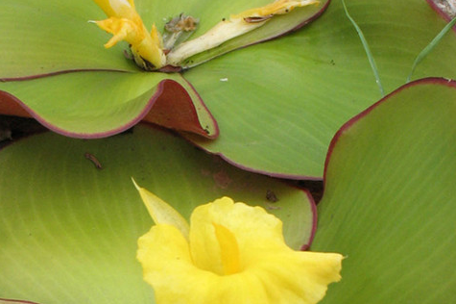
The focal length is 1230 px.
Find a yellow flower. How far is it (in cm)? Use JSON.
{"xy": [229, 273], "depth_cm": 39.6}
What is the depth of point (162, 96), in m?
0.474
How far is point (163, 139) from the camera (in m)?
0.505
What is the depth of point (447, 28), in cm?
49.6
